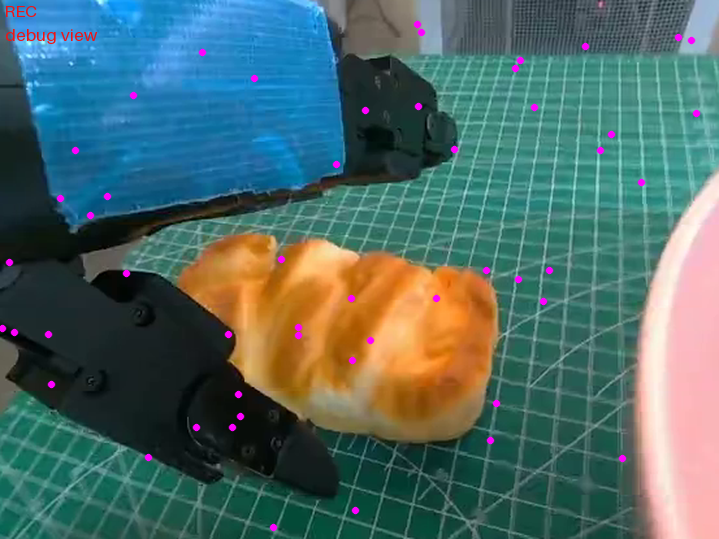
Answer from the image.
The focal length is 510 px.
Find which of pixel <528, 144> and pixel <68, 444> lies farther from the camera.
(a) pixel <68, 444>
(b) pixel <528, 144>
(b) pixel <528, 144>

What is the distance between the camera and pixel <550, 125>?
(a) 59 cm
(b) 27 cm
(b) 27 cm

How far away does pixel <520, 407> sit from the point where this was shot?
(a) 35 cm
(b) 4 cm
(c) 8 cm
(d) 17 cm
(d) 17 cm

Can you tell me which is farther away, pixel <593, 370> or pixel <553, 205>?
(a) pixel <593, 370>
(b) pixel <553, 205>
(b) pixel <553, 205>

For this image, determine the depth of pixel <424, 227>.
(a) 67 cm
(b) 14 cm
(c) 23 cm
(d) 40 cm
(c) 23 cm

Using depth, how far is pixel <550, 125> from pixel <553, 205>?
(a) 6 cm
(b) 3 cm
(a) 6 cm

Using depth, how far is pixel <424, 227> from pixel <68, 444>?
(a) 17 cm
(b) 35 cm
(a) 17 cm

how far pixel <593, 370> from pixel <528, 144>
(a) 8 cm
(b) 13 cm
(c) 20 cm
(b) 13 cm

